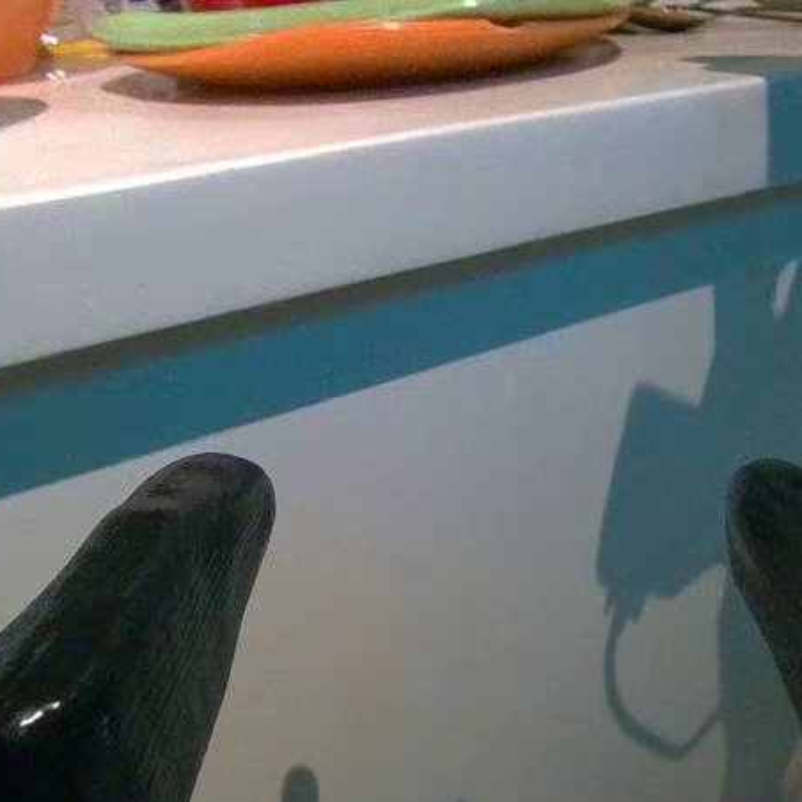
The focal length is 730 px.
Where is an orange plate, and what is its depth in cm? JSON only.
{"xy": [332, 54], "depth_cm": 22.0}
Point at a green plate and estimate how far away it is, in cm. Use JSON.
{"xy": [151, 36], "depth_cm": 24.3}
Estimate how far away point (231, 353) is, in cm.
20.1
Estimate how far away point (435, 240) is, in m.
0.19
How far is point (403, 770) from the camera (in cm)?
35.8
